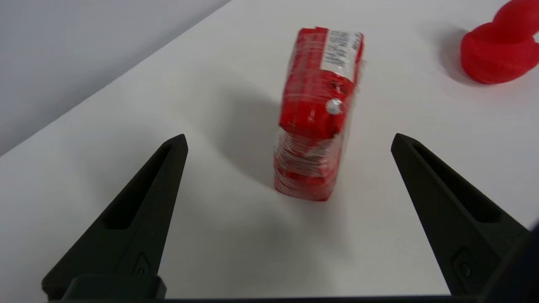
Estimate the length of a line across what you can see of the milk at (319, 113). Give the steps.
Physical size ≈ 2.6 cm
Endpoints: (281, 105), (347, 119)
Apparent size = sqrt((347 - 281)^2 + (119 - 105)^2) = 67 px
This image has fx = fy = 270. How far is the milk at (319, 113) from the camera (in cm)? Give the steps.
Distance = focal length * physical size / apparent size = 270 * 2.6 / 67 = 10.5 cm
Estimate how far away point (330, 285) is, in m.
0.152
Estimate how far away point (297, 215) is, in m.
0.170
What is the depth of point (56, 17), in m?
0.185
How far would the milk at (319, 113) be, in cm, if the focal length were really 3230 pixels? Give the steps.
Distance = focal length * physical size / apparent size = 3230 * 2.6 / 67 = 125.3 cm
